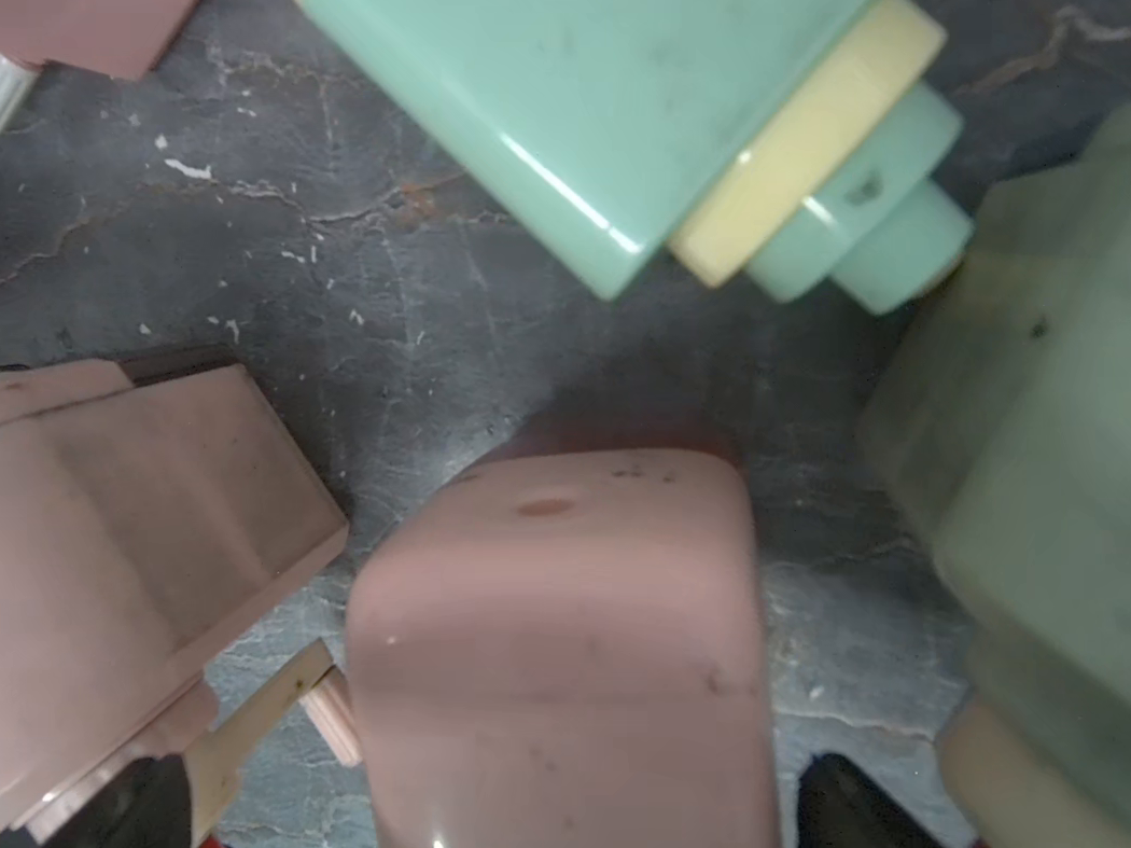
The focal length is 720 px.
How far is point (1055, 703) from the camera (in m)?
0.07
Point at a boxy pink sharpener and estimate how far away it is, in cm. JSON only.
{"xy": [563, 690], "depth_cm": 8.3}
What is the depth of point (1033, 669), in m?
0.07
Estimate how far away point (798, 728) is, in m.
0.15
